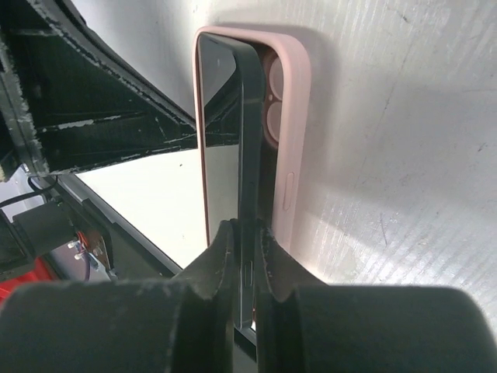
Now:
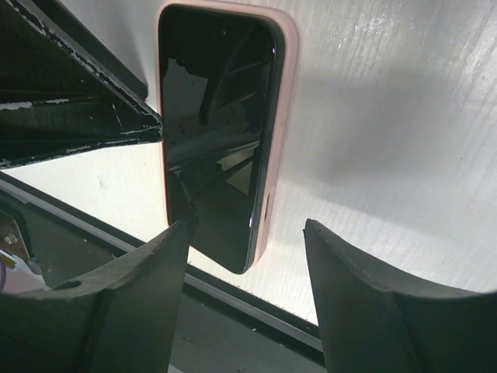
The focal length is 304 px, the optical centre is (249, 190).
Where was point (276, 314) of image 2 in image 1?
out of view
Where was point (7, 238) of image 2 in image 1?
[94, 251]
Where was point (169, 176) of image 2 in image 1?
moved
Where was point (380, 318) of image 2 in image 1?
on the gripper
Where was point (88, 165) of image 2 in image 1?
[175, 218]
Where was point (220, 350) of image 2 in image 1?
out of view
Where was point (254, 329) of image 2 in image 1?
out of view
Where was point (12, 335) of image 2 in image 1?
on the gripper
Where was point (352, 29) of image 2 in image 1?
out of view
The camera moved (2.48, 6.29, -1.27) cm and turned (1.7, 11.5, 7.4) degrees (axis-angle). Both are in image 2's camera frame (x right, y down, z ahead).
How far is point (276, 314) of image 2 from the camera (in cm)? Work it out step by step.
Match in image 1: out of view, so can't triangulate
Depth ≈ 22.9 cm
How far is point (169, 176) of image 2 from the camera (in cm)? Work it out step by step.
Match in image 1: it moved, so can't triangulate
Depth ≈ 19.4 cm
